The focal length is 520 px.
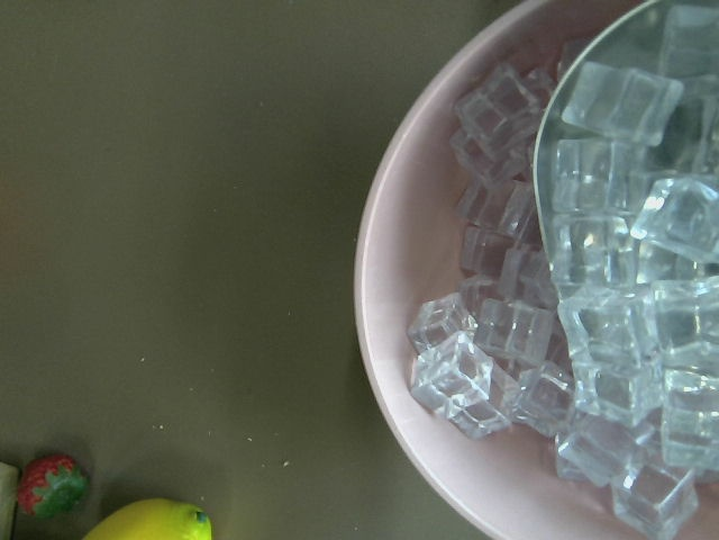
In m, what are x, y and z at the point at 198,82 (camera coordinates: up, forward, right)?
(0.097, 0.271, -0.085)

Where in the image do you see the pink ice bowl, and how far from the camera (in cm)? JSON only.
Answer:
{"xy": [388, 339], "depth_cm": 19.5}

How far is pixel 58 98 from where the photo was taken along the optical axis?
0.919 feet

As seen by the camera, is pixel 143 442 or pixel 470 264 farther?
pixel 143 442

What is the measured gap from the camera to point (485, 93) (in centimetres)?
18.8

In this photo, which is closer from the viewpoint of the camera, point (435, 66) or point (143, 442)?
point (435, 66)

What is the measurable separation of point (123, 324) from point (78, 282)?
0.113 ft

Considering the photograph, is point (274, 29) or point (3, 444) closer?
point (274, 29)

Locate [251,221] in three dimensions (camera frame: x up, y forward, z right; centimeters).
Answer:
(2.5, 27.6, -5.8)

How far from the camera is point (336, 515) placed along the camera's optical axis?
0.289 metres

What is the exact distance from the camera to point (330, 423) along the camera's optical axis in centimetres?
28.4

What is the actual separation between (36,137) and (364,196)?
0.603 ft

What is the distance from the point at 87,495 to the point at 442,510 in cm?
20.7

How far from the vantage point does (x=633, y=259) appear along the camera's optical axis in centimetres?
17.0

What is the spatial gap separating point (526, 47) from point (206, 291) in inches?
7.75

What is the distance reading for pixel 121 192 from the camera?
0.927ft

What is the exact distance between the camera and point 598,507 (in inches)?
8.09

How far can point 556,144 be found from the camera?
169mm
